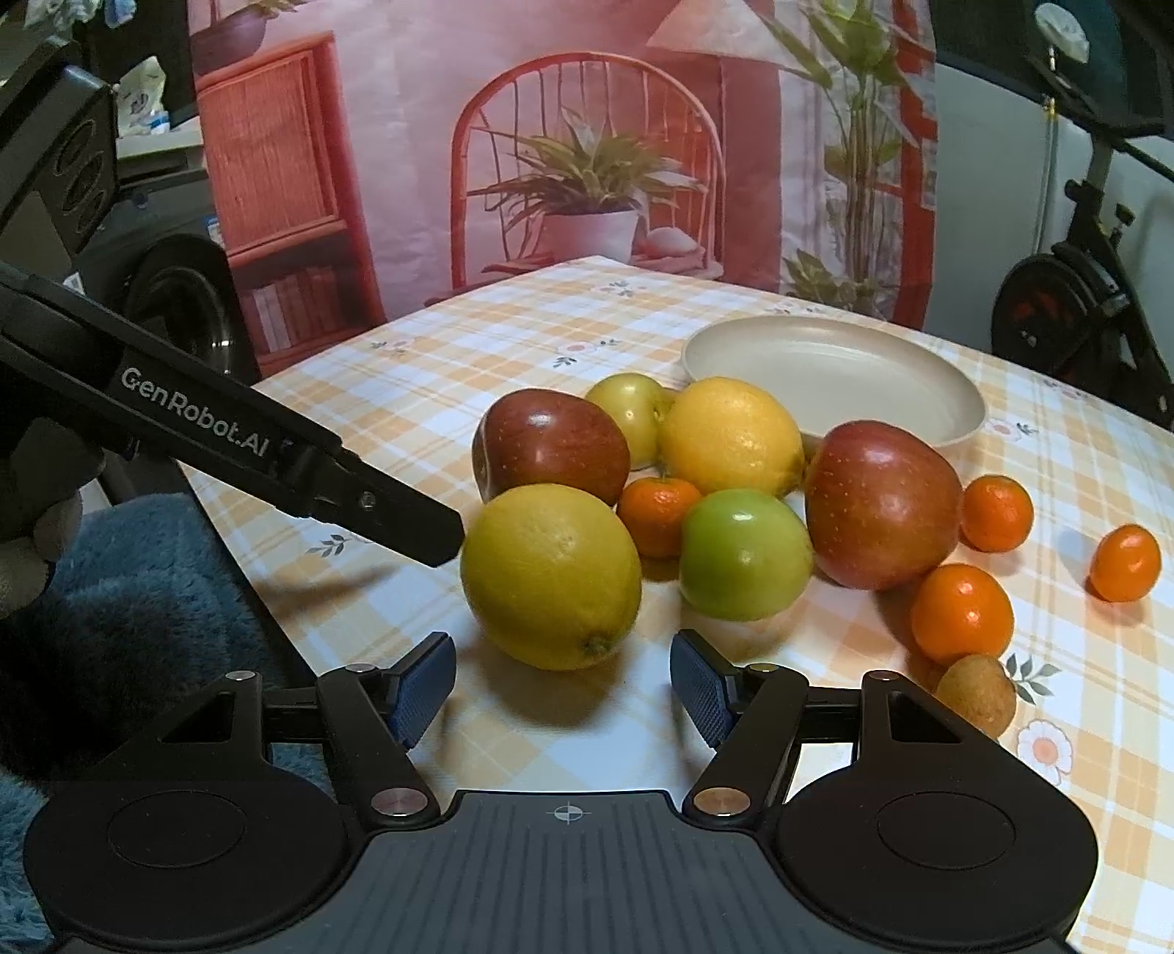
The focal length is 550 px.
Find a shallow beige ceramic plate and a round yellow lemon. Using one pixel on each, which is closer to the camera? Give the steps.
Shallow beige ceramic plate: pixel (833, 372), depth ≈ 33.8 cm
Round yellow lemon: pixel (548, 558), depth ≈ 13.4 cm
Comparison: 13.4 < 33.8
Closer: round yellow lemon
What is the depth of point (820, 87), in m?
0.62
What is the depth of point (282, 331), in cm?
69.1
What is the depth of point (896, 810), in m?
0.05
